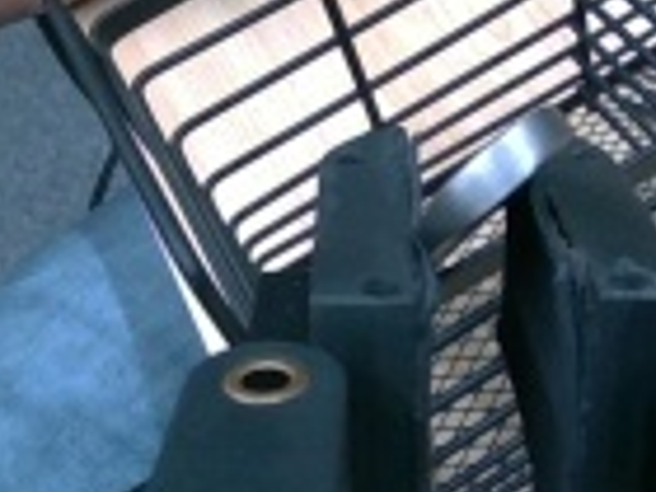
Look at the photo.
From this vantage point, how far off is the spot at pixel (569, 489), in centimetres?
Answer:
The spot at pixel (569, 489) sits about 7.9 cm away.
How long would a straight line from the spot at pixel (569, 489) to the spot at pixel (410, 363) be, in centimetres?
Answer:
approx 1.6 cm
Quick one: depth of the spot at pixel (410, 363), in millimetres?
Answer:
Depth: 77 mm.
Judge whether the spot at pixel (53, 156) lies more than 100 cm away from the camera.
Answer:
yes
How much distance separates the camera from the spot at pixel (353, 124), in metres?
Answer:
Roughly 0.318 m from the viewpoint.
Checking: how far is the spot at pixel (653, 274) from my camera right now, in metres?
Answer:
Maybe 0.075 m.
